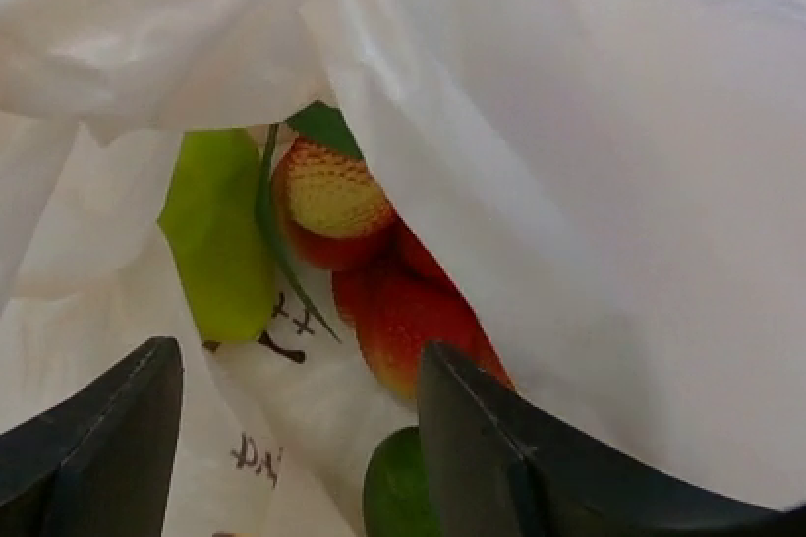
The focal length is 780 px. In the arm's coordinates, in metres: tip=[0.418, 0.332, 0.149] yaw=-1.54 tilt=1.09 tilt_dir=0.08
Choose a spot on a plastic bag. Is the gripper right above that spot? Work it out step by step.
Plastic bag: pixel (645, 130)
Spot straight below the gripper: (340, 392)
Gap right in the picture ≈ 0.116 m
Gap up in the picture ≈ 0.095 m
Picture right, in the arm's axes = (cos(yaw), sin(yaw)) = (cos(-1.54), sin(-1.54)) = (0.031, -1.000)
Picture up, in the arm's axes = (-sin(yaw), cos(yaw)) = (1.000, 0.031)
Move = gap right × picture right + gap up × picture up = 0.116 × (0.031, -1.000) + 0.095 × (1.000, 0.031) = (0.099, -0.113) m
Target = tip + move = (0.418, 0.332) + (0.099, -0.113) = (0.517, 0.219) m
Distance to move = √(0.099² + (-0.113)²) = 0.150 m
Lined up (within 0.02 m)? 0.150 ≥ 0.02, so no
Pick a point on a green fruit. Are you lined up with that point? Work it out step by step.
Green fruit: pixel (402, 524)
Spot straight below the gripper: (340, 392)
Gap right in the picture ≈ 0.021 m
Gap up in the picture ≈ -0.042 m
Picture right, in the arm's axes = (cos(yaw), sin(yaw)) = (cos(-1.54), sin(-1.54)) = (0.031, -1.000)
Picture up, in the arm's axes = (-sin(yaw), cos(yaw)) = (1.000, 0.031)
Move = gap right × picture right + gap up × picture up = 0.021 × (0.031, -1.000) + (-0.042) × (1.000, 0.031) = (-0.041, -0.022) m
Target = tip + move = (0.418, 0.332) + (-0.041, -0.022) = (0.377, 0.310) m
Distance to move = √((-0.041)² + (-0.022)²) = 0.047 m
Lined up (within 0.02 m)? 0.047 ≥ 0.02, so no
